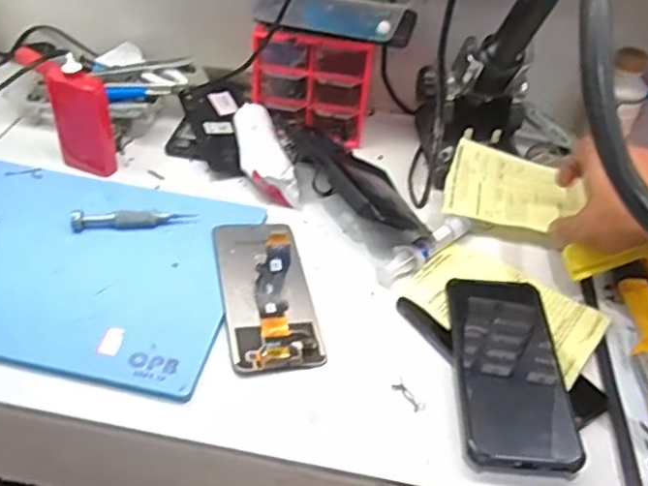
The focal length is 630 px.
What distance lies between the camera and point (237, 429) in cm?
42.9

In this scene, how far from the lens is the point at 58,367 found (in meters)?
0.448

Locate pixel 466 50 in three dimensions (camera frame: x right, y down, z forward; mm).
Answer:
(141, -190, 627)

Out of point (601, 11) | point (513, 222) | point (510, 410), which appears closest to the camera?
point (601, 11)

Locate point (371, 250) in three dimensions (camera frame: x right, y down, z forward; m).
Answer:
(0.044, 0.007, 0.579)

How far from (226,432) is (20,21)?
0.632 metres

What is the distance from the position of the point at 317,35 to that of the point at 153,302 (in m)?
0.319

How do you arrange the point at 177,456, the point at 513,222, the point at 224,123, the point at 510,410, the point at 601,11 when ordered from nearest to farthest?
1. the point at 601,11
2. the point at 177,456
3. the point at 513,222
4. the point at 224,123
5. the point at 510,410

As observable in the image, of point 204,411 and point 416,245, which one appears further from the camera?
point 416,245

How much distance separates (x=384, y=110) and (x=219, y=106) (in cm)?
20.0

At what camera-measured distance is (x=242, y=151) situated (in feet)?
2.123

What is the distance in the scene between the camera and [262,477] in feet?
1.421

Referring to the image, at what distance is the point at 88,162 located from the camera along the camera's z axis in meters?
0.637

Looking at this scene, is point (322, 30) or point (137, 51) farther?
point (137, 51)

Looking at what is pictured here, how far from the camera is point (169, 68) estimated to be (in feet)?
2.403

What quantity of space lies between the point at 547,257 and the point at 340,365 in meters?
0.240

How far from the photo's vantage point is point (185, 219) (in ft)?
1.897

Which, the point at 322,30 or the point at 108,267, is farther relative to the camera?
the point at 322,30

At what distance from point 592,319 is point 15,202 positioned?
20.50 inches

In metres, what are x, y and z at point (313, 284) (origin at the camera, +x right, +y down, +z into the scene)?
(-0.009, 0.035, 0.542)

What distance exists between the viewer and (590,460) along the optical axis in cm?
43.6

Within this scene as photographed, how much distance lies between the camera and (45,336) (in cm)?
46.6

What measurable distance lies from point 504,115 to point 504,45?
0.332ft
